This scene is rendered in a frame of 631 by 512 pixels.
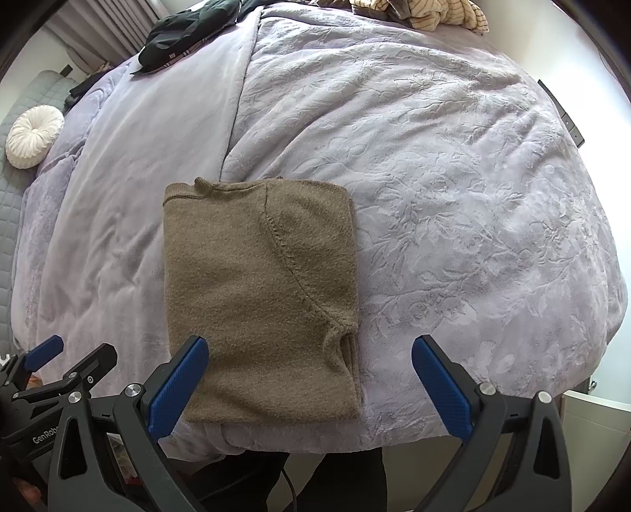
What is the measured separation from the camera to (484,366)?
19.7 centimetres

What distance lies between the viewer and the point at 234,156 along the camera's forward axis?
308 millimetres

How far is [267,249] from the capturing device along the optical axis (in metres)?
0.24

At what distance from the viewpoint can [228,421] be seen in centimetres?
19.7

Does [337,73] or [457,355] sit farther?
[337,73]

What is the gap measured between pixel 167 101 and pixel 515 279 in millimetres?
715

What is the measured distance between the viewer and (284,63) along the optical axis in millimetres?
358

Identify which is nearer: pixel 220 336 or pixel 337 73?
pixel 220 336

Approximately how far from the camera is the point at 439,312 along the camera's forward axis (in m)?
0.23

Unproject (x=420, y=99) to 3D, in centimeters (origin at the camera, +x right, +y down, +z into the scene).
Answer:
(18.3, -27.6, 29.4)

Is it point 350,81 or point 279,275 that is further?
point 350,81

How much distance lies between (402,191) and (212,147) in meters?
0.28

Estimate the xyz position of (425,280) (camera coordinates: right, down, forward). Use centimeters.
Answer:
(12.4, 1.3, 23.8)

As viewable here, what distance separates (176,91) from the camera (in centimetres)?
38.8

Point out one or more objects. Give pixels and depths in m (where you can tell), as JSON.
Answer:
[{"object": "round white cushion", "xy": [33, 136]}, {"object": "dark garment", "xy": [185, 33]}, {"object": "brown sweater", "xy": [256, 299], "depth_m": 0.221}, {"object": "lilac blanket", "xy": [453, 196], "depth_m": 0.256}]

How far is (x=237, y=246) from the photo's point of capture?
24.4 centimetres

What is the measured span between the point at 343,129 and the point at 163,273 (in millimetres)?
317

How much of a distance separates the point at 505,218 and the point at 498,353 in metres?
0.17
